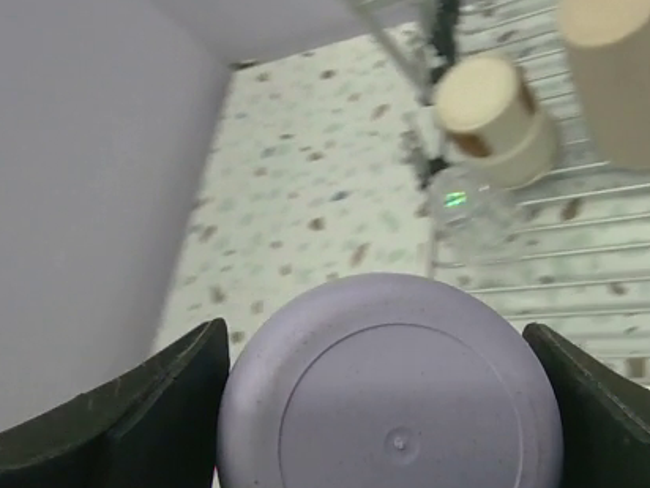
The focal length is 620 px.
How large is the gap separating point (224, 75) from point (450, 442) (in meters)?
0.869

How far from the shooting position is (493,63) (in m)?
0.433

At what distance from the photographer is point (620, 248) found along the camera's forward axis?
45.5 cm

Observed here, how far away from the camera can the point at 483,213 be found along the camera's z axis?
419 mm

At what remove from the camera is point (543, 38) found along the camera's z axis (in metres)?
0.577

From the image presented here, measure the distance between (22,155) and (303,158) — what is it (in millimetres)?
294

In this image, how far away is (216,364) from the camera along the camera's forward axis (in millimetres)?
136

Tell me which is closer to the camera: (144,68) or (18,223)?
(18,223)

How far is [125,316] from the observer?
76.3cm

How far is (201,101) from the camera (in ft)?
2.866

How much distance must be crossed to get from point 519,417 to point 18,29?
2.391 feet

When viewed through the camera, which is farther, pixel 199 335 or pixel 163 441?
pixel 199 335

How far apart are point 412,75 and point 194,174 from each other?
0.443m

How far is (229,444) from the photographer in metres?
0.103

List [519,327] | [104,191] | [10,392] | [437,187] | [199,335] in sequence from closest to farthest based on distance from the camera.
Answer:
[199,335] < [437,187] < [519,327] < [10,392] < [104,191]

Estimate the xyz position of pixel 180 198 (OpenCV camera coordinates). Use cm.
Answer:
(-18.7, -5.9, 83.6)

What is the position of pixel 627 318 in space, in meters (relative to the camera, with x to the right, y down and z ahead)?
(0.221, 0.054, 0.433)

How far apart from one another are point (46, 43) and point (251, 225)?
294 mm

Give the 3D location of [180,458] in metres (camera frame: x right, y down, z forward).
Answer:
(-0.026, 0.039, 0.114)

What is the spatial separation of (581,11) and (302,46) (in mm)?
507

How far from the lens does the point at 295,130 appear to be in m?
0.748

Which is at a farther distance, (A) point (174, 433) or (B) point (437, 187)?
(B) point (437, 187)

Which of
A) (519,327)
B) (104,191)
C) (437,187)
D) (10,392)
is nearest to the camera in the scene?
(437,187)
